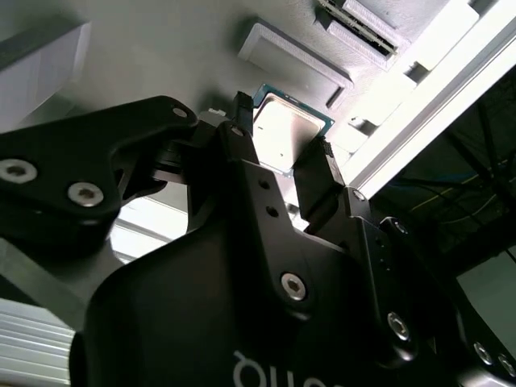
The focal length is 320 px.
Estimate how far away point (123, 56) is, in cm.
16.1
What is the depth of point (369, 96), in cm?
18.4
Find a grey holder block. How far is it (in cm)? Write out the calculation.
Pixel: (269, 48)
Opposite edges: (247, 37), (347, 94)
Size in the image = sqrt((347 - 247)**2 + (94 - 37)**2) = 115 px
Physical size ~ 5.7 cm
Depth = focal length * physical size / size in the image = 320 * 5.7 / 115 = 15.9 cm
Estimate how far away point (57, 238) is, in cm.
6.3
